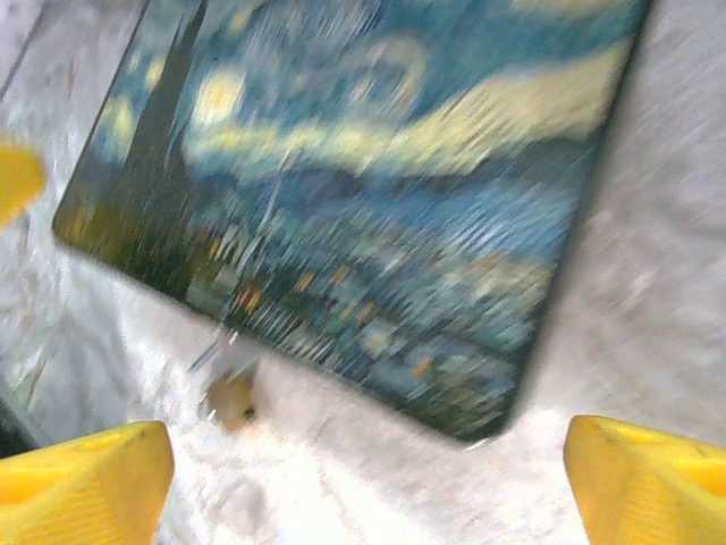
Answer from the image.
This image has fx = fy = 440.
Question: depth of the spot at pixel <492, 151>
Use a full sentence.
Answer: The estimated depth of the spot at pixel <492, 151> from the camera is 13.0cm.

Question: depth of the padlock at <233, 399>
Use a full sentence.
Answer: The estimated depth of the padlock at <233, 399> from the camera is 25.1cm.

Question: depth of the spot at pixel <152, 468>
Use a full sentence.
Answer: The estimated depth of the spot at pixel <152, 468> from the camera is 8.7cm.

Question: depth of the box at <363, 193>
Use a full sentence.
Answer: The estimated depth of the box at <363, 193> from the camera is 14.8cm.

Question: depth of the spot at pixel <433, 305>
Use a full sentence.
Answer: The estimated depth of the spot at pixel <433, 305> from the camera is 12.9cm.

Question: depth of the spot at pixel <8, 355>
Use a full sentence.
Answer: The estimated depth of the spot at pixel <8, 355> from the camera is 36.9cm.

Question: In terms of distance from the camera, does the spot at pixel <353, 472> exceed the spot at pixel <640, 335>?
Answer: Yes

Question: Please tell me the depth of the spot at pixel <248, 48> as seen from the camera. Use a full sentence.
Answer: The camera depth at the spot at pixel <248, 48> is 18.8cm.

